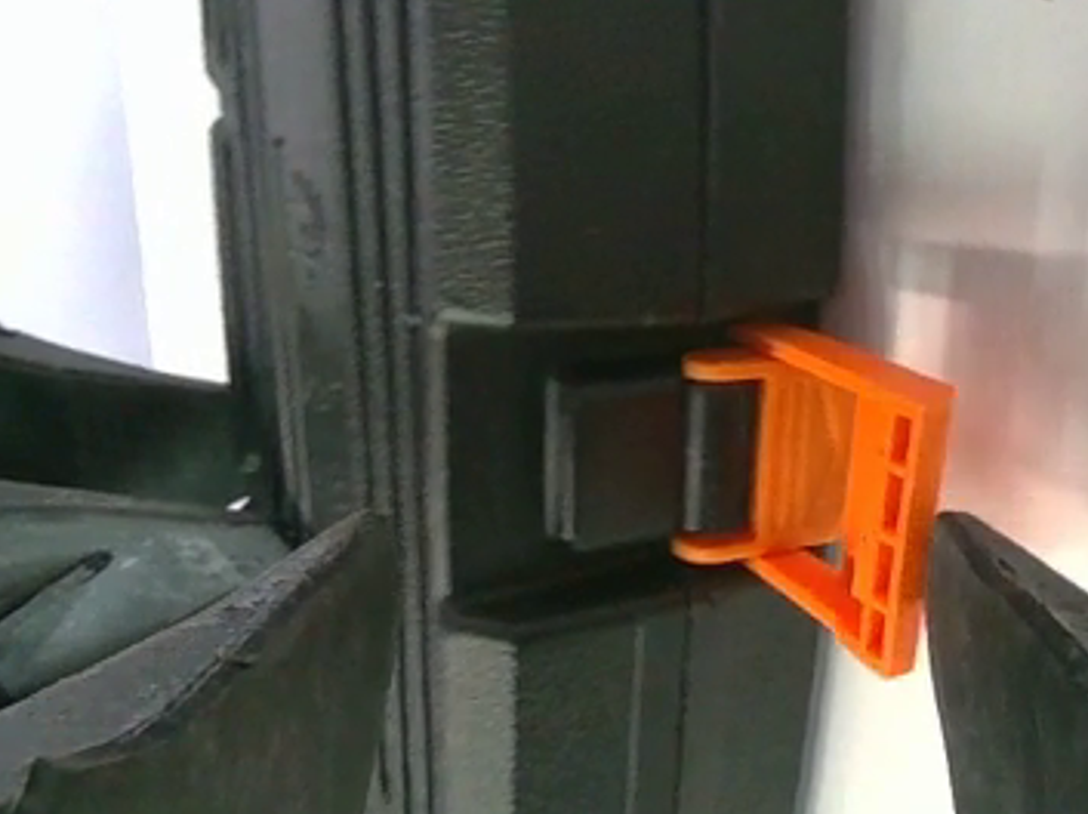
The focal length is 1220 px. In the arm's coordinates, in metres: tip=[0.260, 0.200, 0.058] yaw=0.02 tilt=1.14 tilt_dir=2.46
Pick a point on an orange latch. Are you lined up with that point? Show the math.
Orange latch: pixel (870, 420)
Spot straight below the gripper: (970, 453)
Error right in the picture ≈ 0.006 m (as if seen from straight overhead; perspective puts the point's pixel left of the landing spot)
Error up in the picture ≈ 0.011 m
Picture right, in the arm's axes = (cos(yaw), sin(yaw)) = (cos(0.02), sin(0.02)) = (1.000, 0.020)
Picture up, in the arm's axes = (-sin(yaw), cos(yaw)) = (-0.020, 1.000)
Move = error right × picture right + error up × picture up = 0.006 × (1.000, 0.020) + 0.011 × (-0.020, 1.000) = (0.006, 0.011) m
Goal = tip + move = (0.260, 0.200) + (0.006, 0.011) = (0.266, 0.211) m
Length of the move = √(0.006² + 0.011²) = 0.013 m
Lined up (within 0.02 m)? 0.013 < 0.02, so yes
